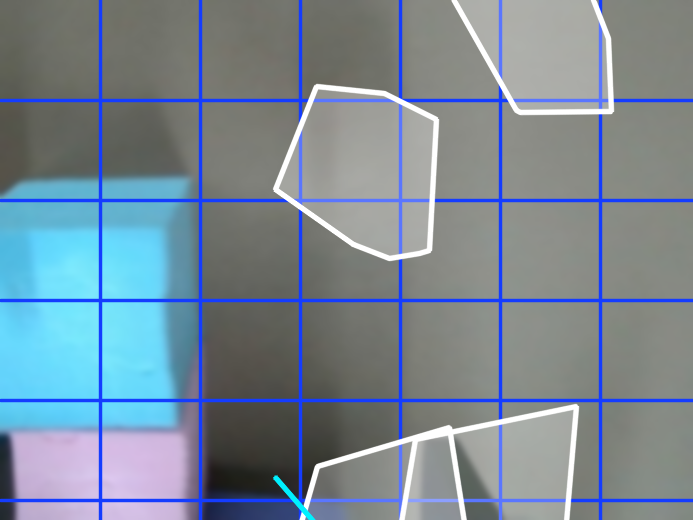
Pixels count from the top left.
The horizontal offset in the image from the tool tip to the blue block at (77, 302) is 4.0 cm to the left.
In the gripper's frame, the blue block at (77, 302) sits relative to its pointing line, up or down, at 3.6 cm up.
